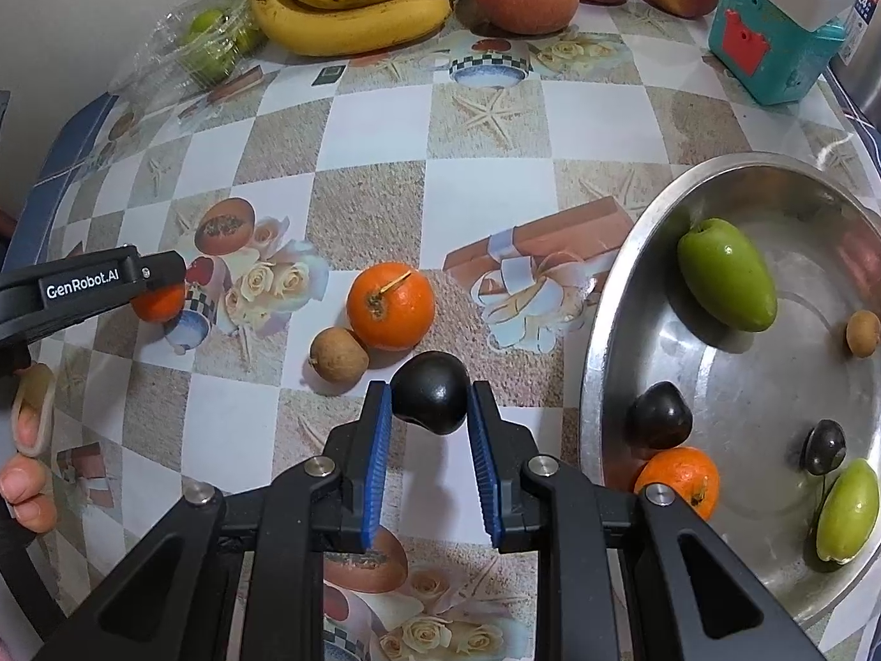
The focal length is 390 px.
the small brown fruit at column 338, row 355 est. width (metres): 0.027
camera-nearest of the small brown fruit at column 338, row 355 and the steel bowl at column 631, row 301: steel bowl
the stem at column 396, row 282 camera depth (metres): 0.151
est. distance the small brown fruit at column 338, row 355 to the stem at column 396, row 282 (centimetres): 3.9
